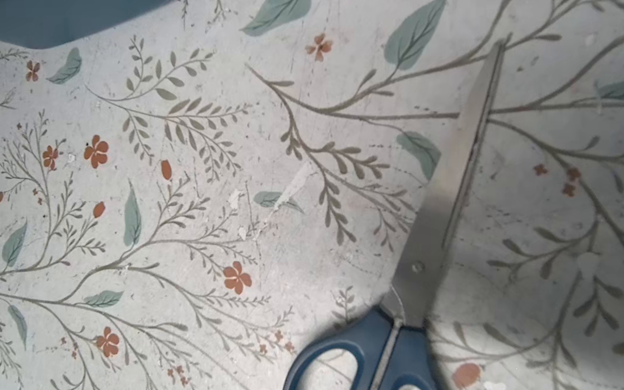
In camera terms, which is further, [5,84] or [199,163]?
[5,84]

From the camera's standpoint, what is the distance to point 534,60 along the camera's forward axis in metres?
0.141

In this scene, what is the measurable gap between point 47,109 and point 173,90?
8.9 cm

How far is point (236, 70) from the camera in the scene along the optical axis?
18.4cm

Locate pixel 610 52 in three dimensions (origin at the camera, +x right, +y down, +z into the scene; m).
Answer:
(0.098, -0.044, 0.133)

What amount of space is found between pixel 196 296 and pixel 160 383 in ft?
0.158

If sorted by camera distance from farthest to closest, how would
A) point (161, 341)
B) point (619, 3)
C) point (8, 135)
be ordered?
1. point (8, 135)
2. point (161, 341)
3. point (619, 3)

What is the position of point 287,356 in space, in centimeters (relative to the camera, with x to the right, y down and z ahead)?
(-1.1, 6.7, 17.1)

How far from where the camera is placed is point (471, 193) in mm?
147

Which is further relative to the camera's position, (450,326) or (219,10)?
(219,10)

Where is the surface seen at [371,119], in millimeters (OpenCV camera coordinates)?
(24, -28, 161)

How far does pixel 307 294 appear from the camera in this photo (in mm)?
169

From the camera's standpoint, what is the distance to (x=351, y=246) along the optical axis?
0.163 m

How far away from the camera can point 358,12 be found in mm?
164

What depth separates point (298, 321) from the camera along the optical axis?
0.170 metres

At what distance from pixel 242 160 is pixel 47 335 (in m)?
0.157

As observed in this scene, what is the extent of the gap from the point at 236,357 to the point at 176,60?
136 millimetres

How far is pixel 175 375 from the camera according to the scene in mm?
191

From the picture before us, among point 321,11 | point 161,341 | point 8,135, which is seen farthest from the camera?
point 8,135

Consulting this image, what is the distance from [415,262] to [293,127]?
73 millimetres

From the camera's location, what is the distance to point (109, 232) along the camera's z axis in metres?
0.209

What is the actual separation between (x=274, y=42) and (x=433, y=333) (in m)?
0.132

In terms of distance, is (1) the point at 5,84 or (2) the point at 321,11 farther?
(1) the point at 5,84
